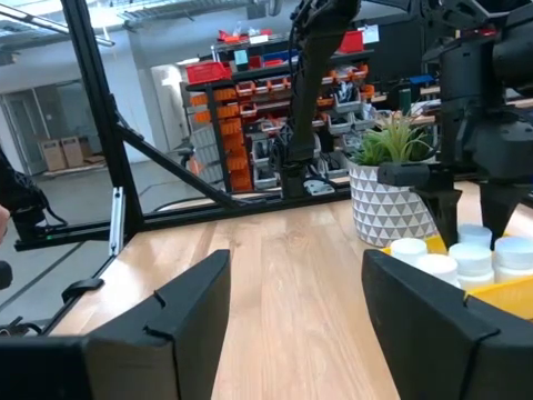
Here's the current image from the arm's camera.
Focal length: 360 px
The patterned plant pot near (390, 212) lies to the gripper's right.
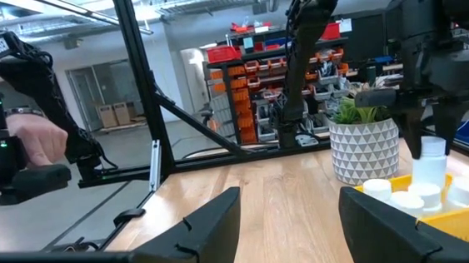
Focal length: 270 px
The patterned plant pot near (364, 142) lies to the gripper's right.
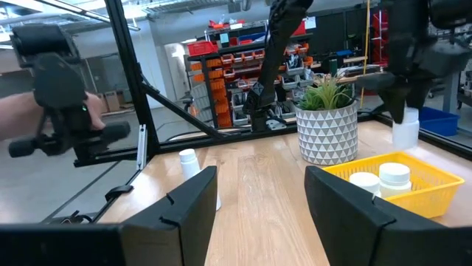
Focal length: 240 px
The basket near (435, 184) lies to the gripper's right.
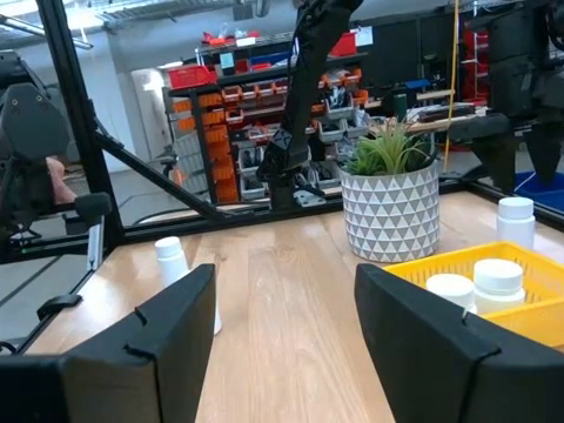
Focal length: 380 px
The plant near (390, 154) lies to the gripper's right.
